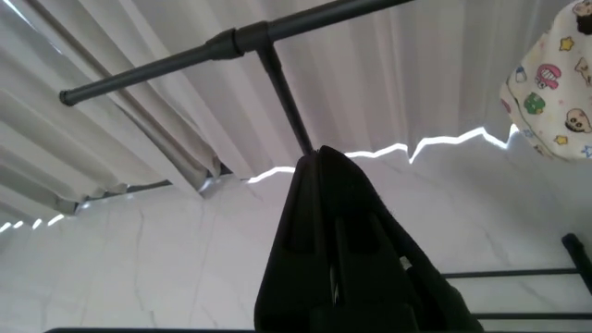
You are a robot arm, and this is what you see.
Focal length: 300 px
Does point (66, 288) fall at a range of less than 400 cm from the camera? True or false?
Answer: true
How far back is point (85, 136) relative to point (420, 34), as seen by the camera? Tell me briefly.
Answer: It's 53 cm deeper.
How far off is point (117, 244) from whoever took this picture? Tell me briefly.
Answer: 186 cm, roughly.
Quick one: depth of point (103, 122)? Tell me briefly.
Answer: Looks like 144 cm.
Report the depth value at point (125, 20). Tell me briefly.
Answer: I'd say 109 cm.
how far away is point (191, 292) from the camera in this shot
Tell me briefly.
Answer: Looks like 150 cm.
